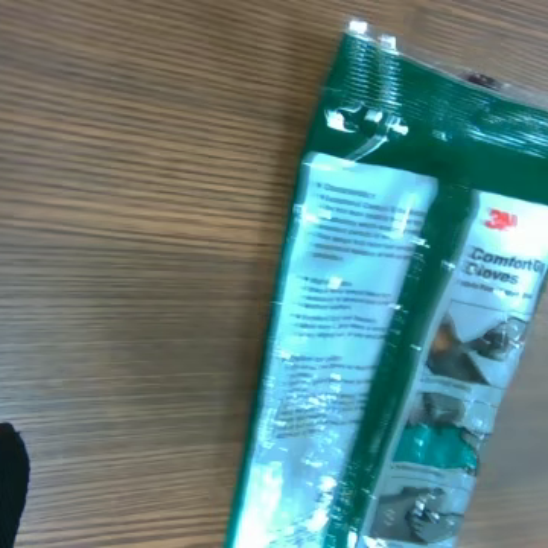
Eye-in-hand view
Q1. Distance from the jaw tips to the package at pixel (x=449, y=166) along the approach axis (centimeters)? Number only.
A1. 12.1

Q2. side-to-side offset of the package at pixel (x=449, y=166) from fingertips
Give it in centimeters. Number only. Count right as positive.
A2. 5.6

